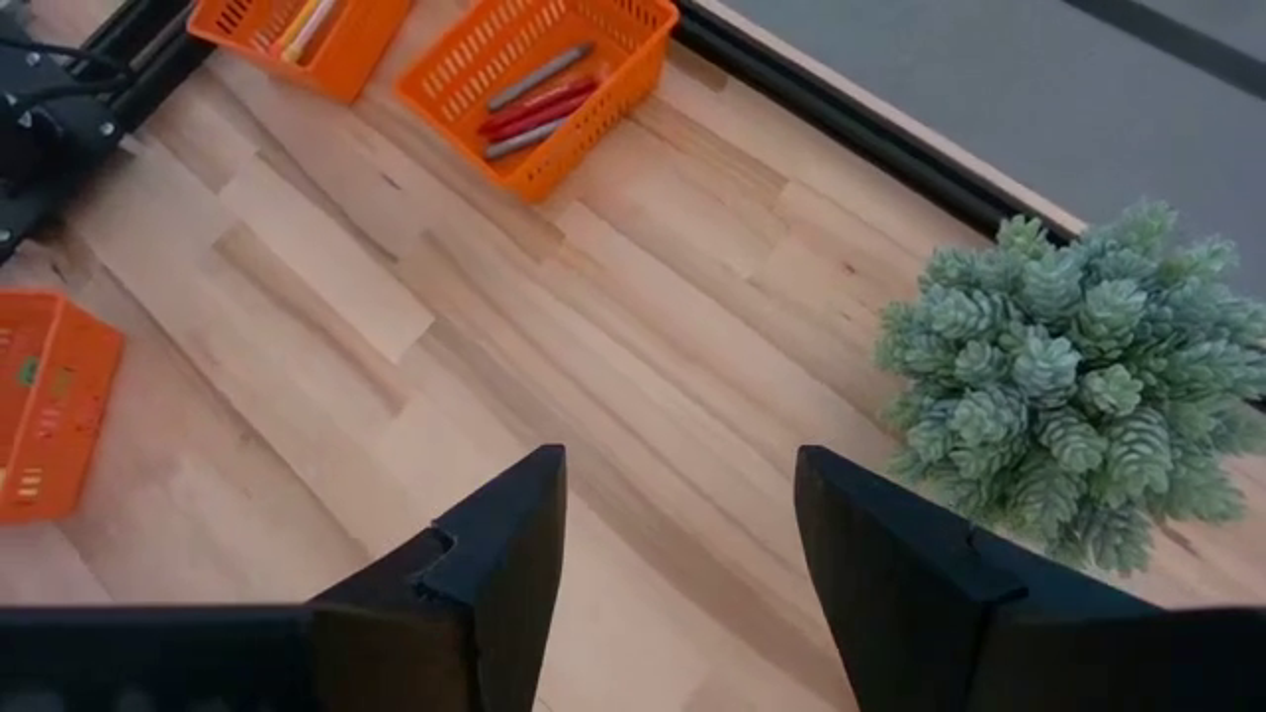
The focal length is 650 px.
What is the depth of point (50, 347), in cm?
39.6
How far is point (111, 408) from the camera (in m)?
0.443
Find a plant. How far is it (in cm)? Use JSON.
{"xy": [1079, 358], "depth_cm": 22.4}
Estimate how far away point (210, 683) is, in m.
0.036
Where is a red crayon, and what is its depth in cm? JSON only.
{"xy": [560, 89], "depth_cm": 43.9}
